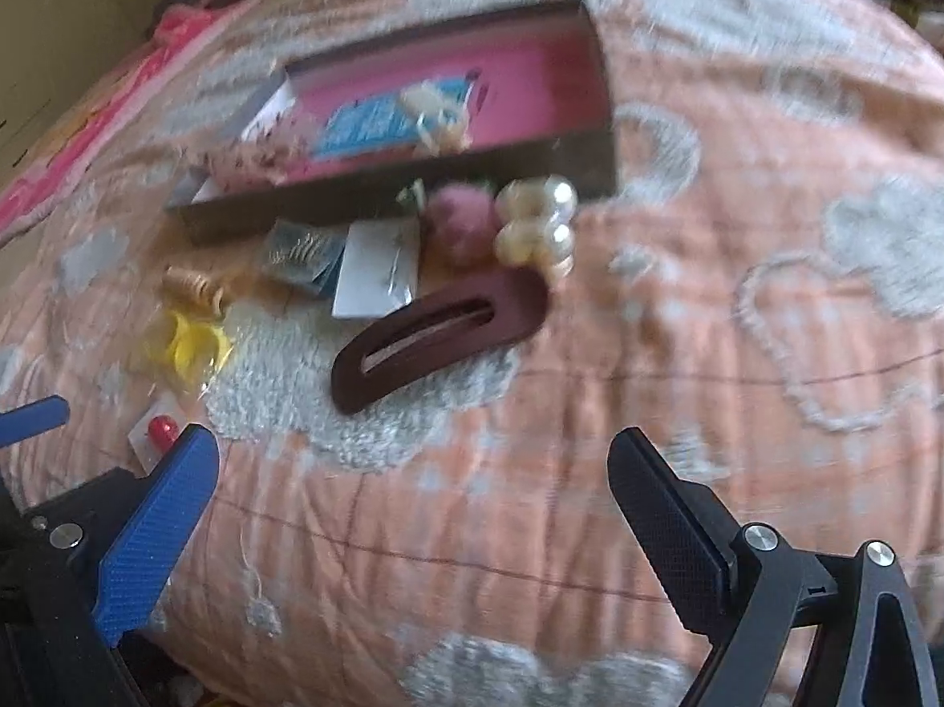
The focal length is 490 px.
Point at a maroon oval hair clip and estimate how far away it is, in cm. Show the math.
Pixel: (499, 308)
Edge pixels: (330, 380), (547, 285)
Apparent size = √((547 − 330)² + (380 − 285)²) = 237 px
Physical size ≈ 10.4 cm
Depth = focal length × physical size ÷ apparent size = 490 × 10.4 ÷ 237 = 21.5 cm
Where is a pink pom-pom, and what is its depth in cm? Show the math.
Pixel: (463, 220)
Edge pixels: (430, 234), (496, 215)
Apparent size = √((496 − 430)² + (234 − 215)²) = 69 px
Physical size ≈ 3.3 cm
Depth = focal length × physical size ÷ apparent size = 490 × 3.3 ÷ 69 = 23.4 cm
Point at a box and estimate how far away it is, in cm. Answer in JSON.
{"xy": [539, 102], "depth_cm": 30.6}
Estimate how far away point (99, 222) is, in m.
0.461
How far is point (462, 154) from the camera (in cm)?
23.4
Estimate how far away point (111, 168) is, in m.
0.559
